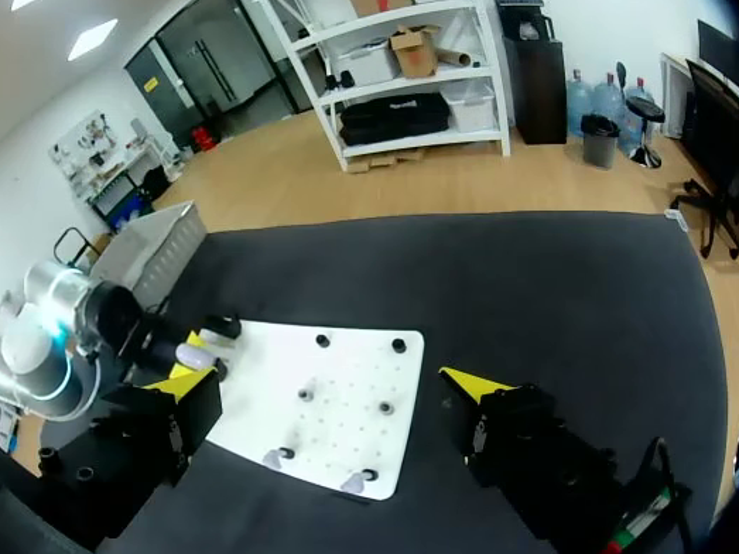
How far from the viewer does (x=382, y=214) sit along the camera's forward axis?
1.640m

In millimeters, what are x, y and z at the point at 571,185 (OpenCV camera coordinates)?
(1140, -490, 1335)

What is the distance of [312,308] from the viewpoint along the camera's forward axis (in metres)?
0.347

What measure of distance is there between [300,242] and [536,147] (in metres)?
1.879

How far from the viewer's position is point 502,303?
280 millimetres

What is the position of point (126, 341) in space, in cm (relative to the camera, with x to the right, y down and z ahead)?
(-29.4, 8.3, 27.1)

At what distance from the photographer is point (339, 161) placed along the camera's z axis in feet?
7.152

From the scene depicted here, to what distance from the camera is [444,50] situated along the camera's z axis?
137.0 centimetres

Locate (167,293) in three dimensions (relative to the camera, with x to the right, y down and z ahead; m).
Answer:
(-0.375, 0.033, 0.468)

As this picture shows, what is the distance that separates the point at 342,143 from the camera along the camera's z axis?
1.964 meters

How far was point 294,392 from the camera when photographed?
0.277 meters

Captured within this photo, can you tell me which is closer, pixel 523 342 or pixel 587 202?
pixel 523 342

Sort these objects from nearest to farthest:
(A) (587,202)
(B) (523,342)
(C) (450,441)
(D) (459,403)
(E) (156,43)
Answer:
(D) (459,403) < (C) (450,441) < (B) (523,342) < (A) (587,202) < (E) (156,43)

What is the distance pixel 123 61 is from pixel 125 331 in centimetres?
527.9

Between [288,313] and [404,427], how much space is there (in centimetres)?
19.8

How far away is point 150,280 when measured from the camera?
427mm

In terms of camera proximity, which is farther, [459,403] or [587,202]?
[587,202]

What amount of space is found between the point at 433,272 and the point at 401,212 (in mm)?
1315

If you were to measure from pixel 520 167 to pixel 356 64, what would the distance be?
112.7 cm

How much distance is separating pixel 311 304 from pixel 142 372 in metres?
0.312

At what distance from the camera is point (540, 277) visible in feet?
0.924

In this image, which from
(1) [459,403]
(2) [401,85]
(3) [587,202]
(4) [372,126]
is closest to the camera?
(1) [459,403]

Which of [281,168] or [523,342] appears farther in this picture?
[281,168]
